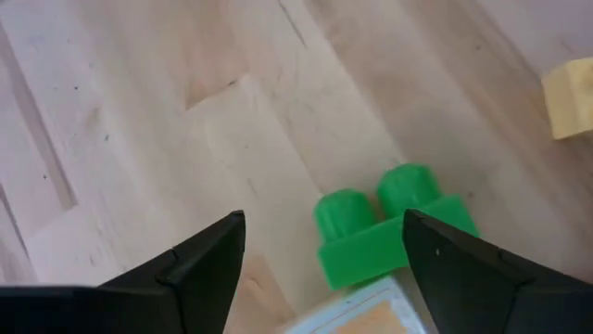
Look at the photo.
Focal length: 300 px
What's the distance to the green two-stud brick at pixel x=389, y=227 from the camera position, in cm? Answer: 12cm
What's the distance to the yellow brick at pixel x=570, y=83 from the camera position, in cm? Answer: 13cm
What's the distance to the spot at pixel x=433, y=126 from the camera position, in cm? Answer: 15cm
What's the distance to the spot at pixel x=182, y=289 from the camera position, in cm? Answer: 6cm
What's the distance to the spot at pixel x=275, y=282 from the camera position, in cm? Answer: 16cm
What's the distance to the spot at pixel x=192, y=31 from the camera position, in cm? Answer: 18cm
